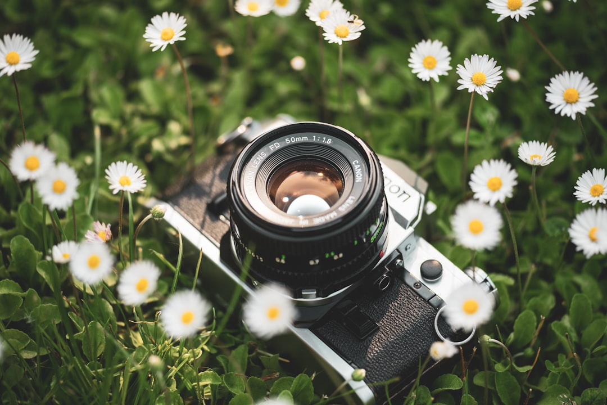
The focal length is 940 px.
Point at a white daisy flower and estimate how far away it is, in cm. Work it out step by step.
Location: (268, 311)
Edge pixels: (252, 332), (286, 290)
Apparent span = sqrt((286 - 252)**2 + (332 - 290)**2) = 54 px
True span ~ 2.0 cm
Distance = focal length * true span / apparent span = 940 * 2.0 / 54 = 34.8 cm
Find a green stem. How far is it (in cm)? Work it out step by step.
Location: (189, 107)
Edge pixels: (173, 43), (193, 169)
Apparent span = sqrt((193 - 173)**2 + (169 - 43)**2) = 128 px
True span ~ 6.2 cm
Distance = focal length * true span / apparent span = 940 * 6.2 / 128 = 45.5 cm
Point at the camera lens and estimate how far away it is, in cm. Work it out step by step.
Location: (308, 208)
Edge pixels: (292, 124), (324, 296)
Apparent span = sqrt((324 - 292)**2 + (296 - 124)**2) = 175 px
True span ~ 6.7 cm
Distance = focal length * true span / apparent span = 940 * 6.7 / 175 = 36.0 cm
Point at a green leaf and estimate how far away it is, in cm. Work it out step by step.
Location: (23, 255)
Edge pixels: (17, 235), (29, 277)
Apparent span = sqrt((29 - 17)**2 + (277 - 235)**2) = 44 px
True span ~ 1.9 cm
Distance = focal length * true span / apparent span = 940 * 1.9 / 44 = 40.6 cm
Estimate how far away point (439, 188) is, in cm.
47.1
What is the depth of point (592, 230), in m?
0.360
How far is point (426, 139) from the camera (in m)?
0.482
